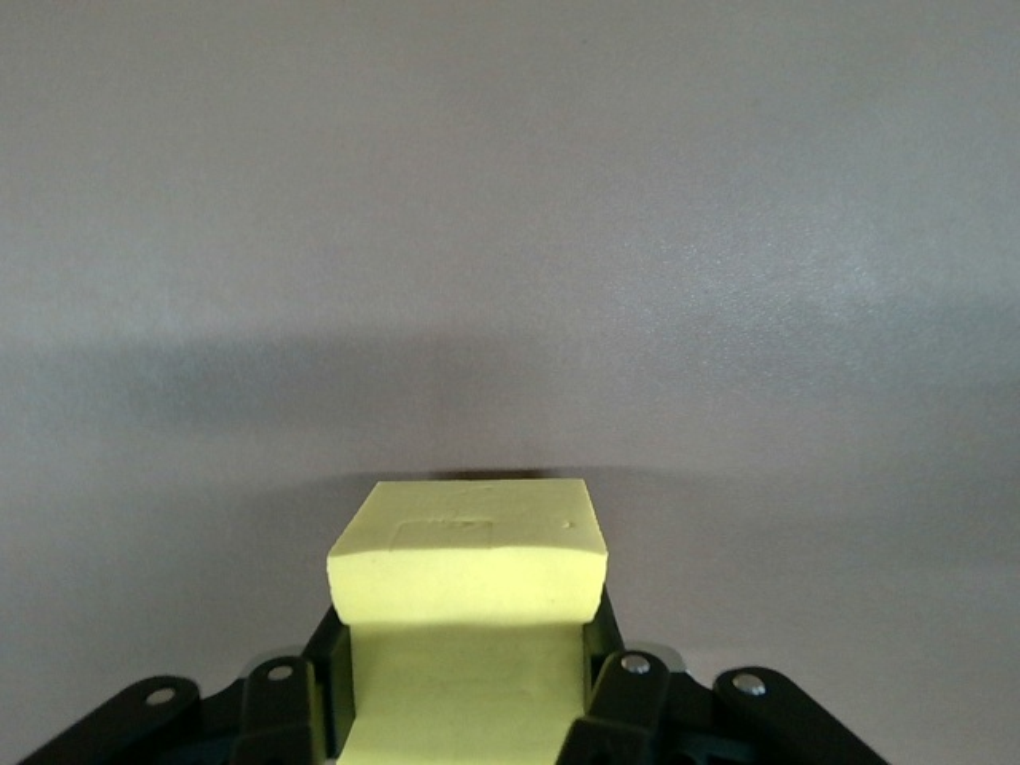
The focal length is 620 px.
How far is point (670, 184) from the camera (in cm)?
20.2
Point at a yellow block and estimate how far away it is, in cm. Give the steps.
Position in the image: (466, 582)
Opposite edges: (346, 622), (584, 622)
Apparent size = 584 - 346 = 238 px
Real size: about 5.2 cm
Depth = focal length * real size / apparent size = 620 * 5.2 / 238 = 13.5 cm
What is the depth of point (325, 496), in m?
0.211
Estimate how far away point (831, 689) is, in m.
0.215
